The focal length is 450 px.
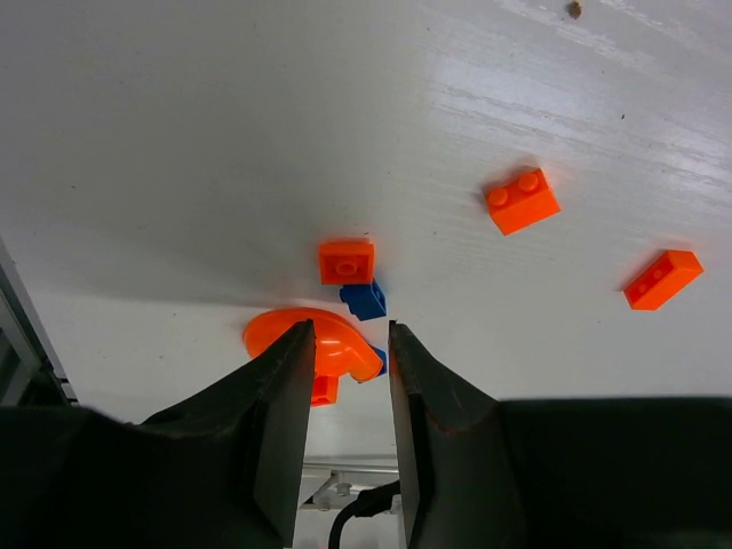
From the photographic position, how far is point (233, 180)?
0.110m

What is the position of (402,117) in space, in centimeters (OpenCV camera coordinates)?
(0.7, -3.5, 9.8)

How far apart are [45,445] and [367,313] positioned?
120 mm

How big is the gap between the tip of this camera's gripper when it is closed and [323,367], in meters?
0.024

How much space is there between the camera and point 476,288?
0.504 feet

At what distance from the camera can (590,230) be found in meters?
0.131

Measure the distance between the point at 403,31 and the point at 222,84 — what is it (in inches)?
1.47

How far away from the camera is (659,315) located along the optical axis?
17.4cm

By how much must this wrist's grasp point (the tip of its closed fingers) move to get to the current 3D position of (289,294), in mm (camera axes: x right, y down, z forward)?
(-20, -12, 2)

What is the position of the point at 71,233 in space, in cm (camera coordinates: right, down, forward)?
(-8.3, -1.1, 12.3)

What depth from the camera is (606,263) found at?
5.71 inches

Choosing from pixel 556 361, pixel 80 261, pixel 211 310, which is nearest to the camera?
pixel 80 261

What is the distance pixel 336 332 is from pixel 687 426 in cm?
13.3

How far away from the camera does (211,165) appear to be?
0.106 meters

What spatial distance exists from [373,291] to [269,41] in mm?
82

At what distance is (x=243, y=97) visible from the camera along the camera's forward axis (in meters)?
0.093

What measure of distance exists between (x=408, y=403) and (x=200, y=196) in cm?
7.4

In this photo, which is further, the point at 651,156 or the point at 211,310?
the point at 211,310

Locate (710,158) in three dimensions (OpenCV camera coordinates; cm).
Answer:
(8.5, -2.9, 11.1)

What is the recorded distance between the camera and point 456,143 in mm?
105

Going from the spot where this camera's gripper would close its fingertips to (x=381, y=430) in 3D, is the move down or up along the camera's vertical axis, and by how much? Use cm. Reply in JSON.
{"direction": "down", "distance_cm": 7.6}

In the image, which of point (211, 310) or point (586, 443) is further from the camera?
point (211, 310)

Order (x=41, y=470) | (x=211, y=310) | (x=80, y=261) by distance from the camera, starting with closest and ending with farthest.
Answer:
1. (x=41, y=470)
2. (x=80, y=261)
3. (x=211, y=310)

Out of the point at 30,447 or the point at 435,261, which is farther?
the point at 435,261

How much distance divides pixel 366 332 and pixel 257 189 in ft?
0.261

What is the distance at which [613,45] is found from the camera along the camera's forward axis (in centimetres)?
8.7

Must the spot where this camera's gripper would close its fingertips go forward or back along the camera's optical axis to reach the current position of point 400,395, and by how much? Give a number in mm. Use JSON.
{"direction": "back", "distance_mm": 65}
